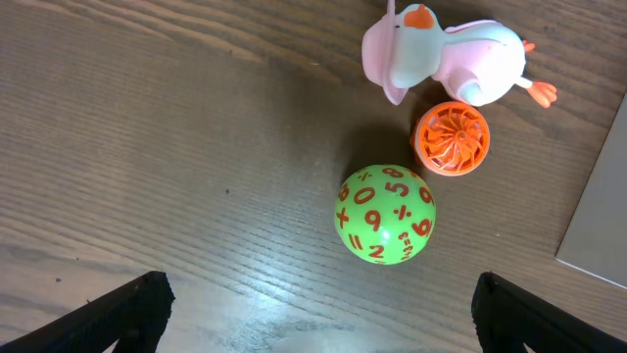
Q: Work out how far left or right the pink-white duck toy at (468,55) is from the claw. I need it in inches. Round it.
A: right: 4 in
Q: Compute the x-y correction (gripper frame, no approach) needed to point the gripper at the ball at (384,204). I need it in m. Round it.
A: right: 0.04 m, then down: 0.02 m
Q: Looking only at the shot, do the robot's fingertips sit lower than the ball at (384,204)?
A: yes
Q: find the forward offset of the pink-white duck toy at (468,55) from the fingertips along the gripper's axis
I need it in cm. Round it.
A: 14 cm
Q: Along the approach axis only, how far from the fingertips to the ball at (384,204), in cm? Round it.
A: 9 cm
